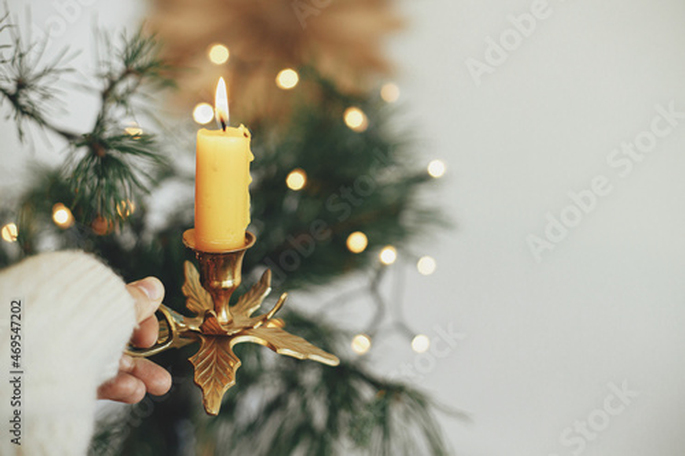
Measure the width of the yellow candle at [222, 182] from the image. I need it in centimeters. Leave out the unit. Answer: 2
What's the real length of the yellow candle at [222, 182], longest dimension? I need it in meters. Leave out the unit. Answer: 0.08
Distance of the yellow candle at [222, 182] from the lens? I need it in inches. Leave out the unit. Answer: 14
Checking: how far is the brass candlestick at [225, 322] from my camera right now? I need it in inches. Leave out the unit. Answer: 16
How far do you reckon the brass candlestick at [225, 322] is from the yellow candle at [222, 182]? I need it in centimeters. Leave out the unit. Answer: 7
